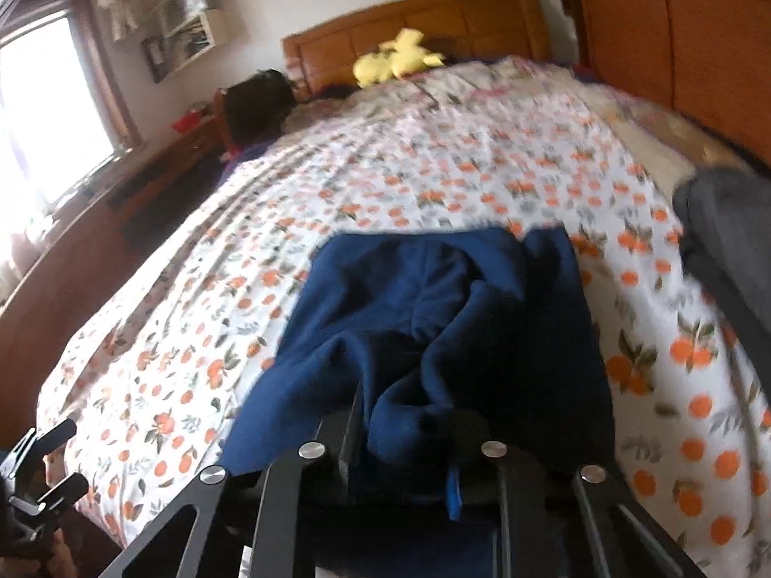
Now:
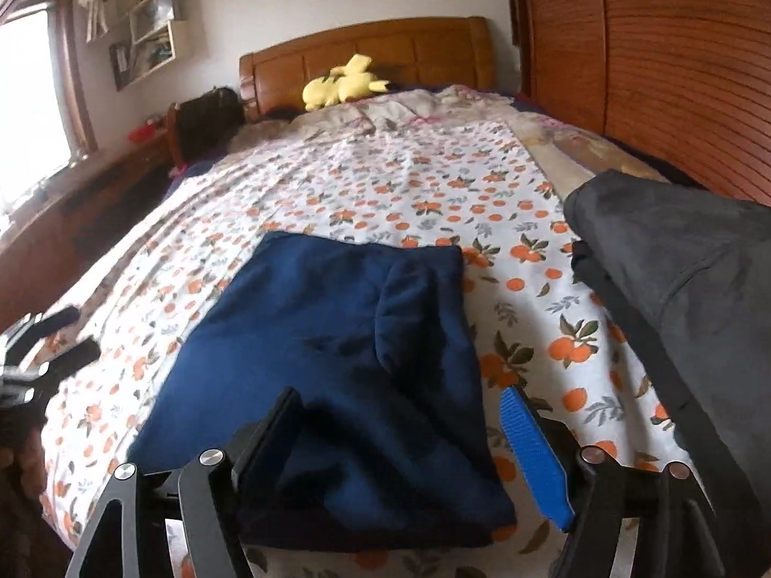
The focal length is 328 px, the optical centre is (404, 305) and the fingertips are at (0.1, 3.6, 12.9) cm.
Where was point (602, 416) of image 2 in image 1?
[727, 425]
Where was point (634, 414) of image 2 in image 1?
[748, 422]
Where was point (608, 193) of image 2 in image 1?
[724, 190]
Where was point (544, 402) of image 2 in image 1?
[672, 409]
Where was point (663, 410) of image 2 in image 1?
[769, 418]
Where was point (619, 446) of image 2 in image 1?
[742, 457]
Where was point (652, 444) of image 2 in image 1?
[760, 453]
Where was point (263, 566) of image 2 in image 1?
out of view
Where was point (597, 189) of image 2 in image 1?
[713, 184]
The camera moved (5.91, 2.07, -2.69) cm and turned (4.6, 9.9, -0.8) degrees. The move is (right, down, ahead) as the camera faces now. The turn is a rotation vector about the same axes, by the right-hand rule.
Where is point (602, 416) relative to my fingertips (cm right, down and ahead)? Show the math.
Same point in image 1: (727, 425)
Lens distortion: too large to triangulate
Depth by eye: about 18.2 cm
Right of the camera: about 13.4 cm
Down from the camera: about 7.5 cm
From the fingertips = (right, down, depth) - fingertips = (13.4, 7.5, 18.2) - (0.1, 3.6, 12.9) = (13.3, 3.9, 5.3) cm
Between the fingers? no
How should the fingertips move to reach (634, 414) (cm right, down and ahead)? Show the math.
Same point in image 1: (748, 422)
Lens distortion: too large to triangulate
Depth by eye: about 18.3 cm
Right of the camera: about 16.6 cm
Down from the camera: about 7.8 cm
From the fingertips = (right, down, depth) - fingertips = (16.6, 7.8, 18.3) - (0.1, 3.6, 12.9) = (16.5, 4.2, 5.4) cm
Between the fingers? no
